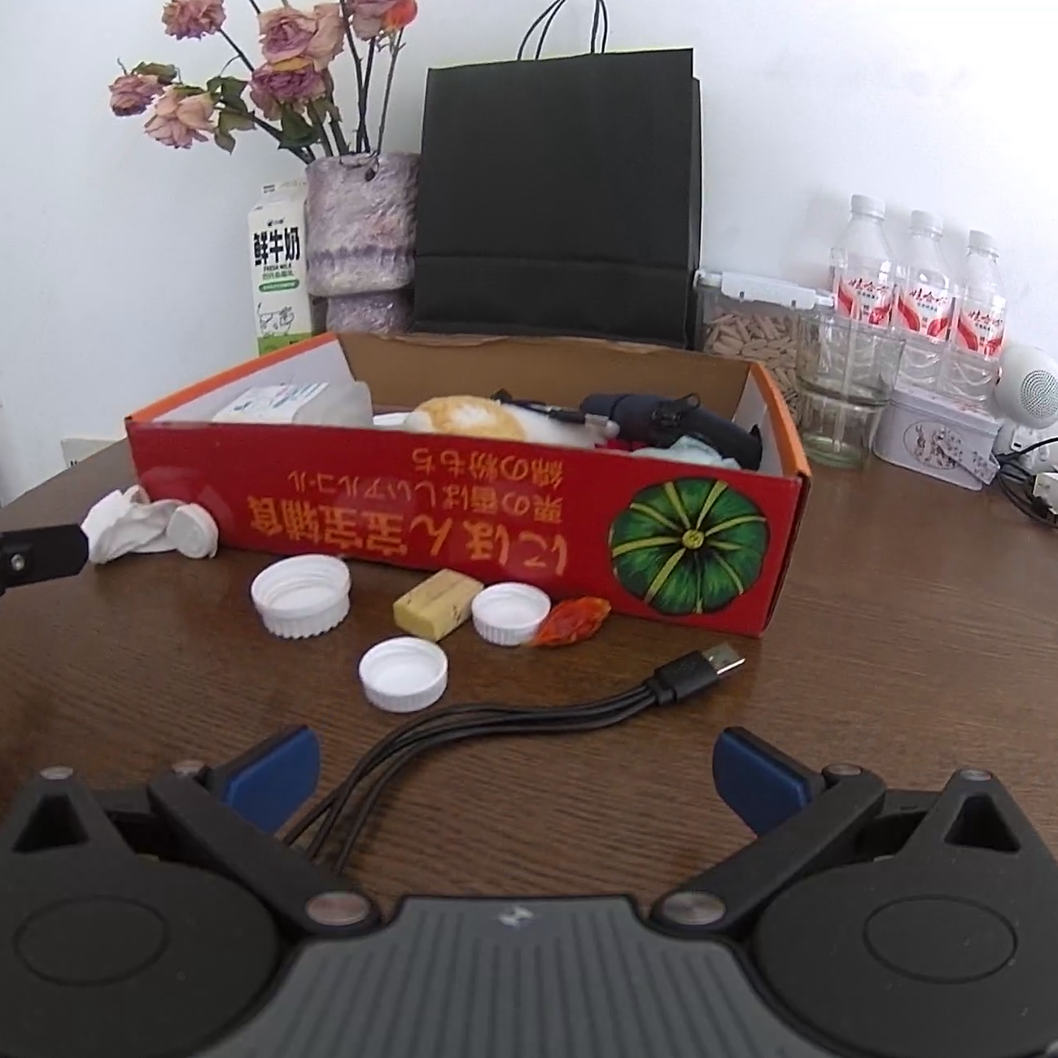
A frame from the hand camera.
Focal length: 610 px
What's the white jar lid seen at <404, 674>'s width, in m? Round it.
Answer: about 0.03 m
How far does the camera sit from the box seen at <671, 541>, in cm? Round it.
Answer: about 22 cm
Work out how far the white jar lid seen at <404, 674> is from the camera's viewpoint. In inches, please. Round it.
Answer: about 8 in
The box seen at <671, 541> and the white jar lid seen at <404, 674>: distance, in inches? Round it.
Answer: about 4 in
